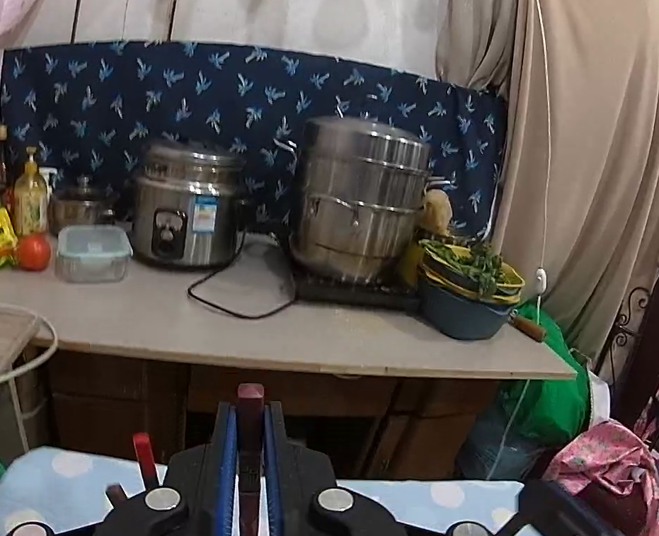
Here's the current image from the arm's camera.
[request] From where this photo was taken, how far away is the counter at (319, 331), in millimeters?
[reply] 780 mm
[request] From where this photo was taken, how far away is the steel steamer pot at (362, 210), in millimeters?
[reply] 836 mm
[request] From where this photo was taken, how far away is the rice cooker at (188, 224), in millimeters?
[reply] 849 mm
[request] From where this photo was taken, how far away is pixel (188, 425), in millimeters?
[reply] 944 mm
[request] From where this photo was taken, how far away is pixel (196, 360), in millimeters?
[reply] 621 mm
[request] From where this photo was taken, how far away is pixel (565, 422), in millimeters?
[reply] 972 mm
